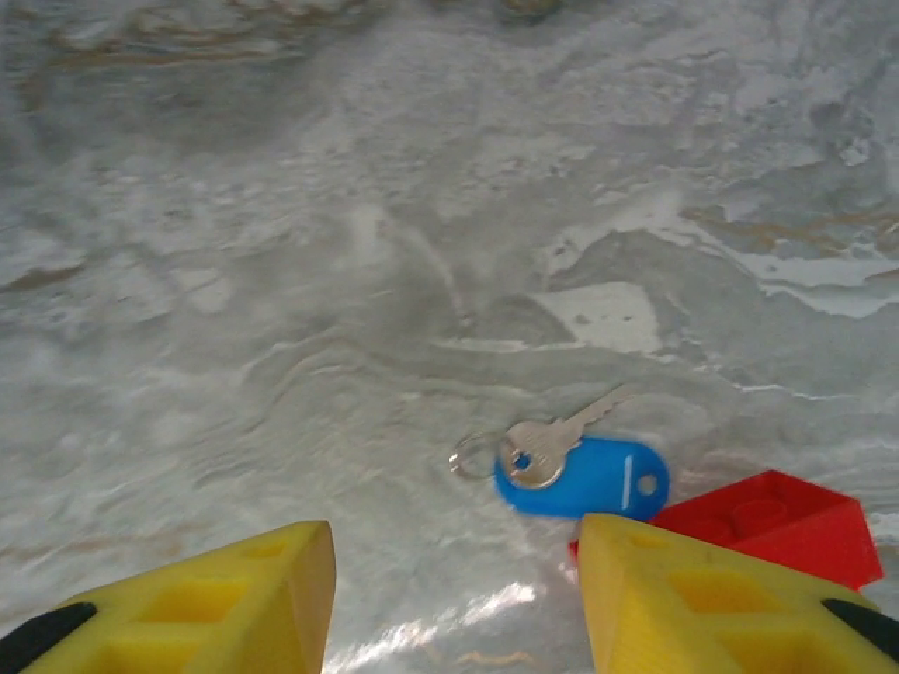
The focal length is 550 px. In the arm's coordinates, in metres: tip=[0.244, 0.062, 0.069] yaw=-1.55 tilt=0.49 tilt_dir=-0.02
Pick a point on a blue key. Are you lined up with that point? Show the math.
Blue key: at (583, 475)
Where the gripper would land: (452, 476)
Offset right in the picture ~ 0.036 m
Offset up in the picture ~ -0.001 m
Picture right, in the arm's axes = (cos(yaw), sin(yaw)) = (cos(-1.55), sin(-1.55)) = (0.021, -1.000)
Picture up, in the arm's axes = (-sin(yaw), cos(yaw)) = (1.000, 0.021)
Move = offset right * picture right + offset up * picture up = 0.036 * (0.021, -1.000) + (-0.001) * (1.000, 0.021) = (0.000, -0.036) m
New position = tip + move = (0.244, 0.062) + (0.000, -0.036) = (0.244, 0.026) m
Length of the move = sqrt(0.000**2 + (-0.036)**2) = 0.036 m
Lined up (within 0.02 m)? 0.036 >= 0.02, so no
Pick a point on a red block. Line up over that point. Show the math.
Red block: at (766, 520)
Where the gripper would land: (452, 476)
Offset right in the picture ~ 0.075 m
Offset up in the picture ~ -0.009 m
Picture right, in the arm's axes = (cos(yaw), sin(yaw)) = (cos(-1.55), sin(-1.55)) = (0.021, -1.000)
Picture up, in the arm's axes = (-sin(yaw), cos(yaw)) = (1.000, 0.021)
Move = offset right * picture right + offset up * picture up = 0.075 * (0.021, -1.000) + (-0.009) * (1.000, 0.021) = (-0.007, -0.075) m
New position = tip + move = (0.244, 0.062) + (-0.007, -0.075) = (0.237, -0.013) m
Length of the move = sqrt((-0.007)**2 + (-0.075)**2) = 0.075 m
Lined up already (within 0.02 m)? 0.075 >= 0.02, so no
